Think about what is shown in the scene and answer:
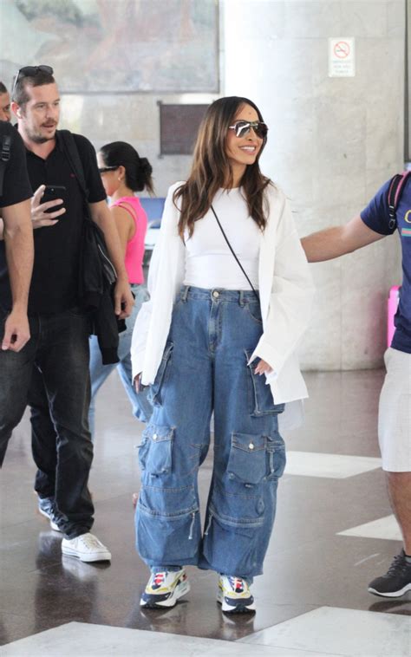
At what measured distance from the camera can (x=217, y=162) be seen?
4.47 meters

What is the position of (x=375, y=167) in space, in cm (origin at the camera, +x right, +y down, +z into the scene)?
(165, -156, 1139)

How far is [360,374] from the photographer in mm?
11195

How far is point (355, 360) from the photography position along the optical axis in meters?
11.5

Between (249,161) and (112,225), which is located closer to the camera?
(249,161)

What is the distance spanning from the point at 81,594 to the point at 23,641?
610 millimetres

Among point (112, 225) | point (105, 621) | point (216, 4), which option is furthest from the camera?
point (216, 4)

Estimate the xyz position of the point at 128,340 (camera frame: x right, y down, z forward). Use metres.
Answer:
(-0.41, 0.06, 6.36)

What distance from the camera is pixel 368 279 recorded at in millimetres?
11484

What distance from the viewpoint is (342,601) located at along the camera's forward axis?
4516mm

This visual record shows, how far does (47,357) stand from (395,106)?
285 inches

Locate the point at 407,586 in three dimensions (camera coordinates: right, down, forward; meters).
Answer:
(0.80, 1.02, 4.65)

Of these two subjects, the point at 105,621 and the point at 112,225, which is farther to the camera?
the point at 112,225

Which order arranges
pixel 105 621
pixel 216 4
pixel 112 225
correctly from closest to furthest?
pixel 105 621 < pixel 112 225 < pixel 216 4

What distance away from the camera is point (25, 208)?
4.55 m

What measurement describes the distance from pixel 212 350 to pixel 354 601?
111 centimetres

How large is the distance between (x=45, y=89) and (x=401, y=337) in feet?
6.10

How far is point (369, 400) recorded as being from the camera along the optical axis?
9.66 meters

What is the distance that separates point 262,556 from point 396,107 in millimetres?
7790

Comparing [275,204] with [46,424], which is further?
[46,424]

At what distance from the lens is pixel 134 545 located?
5.39 m

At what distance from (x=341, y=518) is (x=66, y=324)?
1.77 meters

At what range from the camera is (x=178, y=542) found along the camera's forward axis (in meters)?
4.47
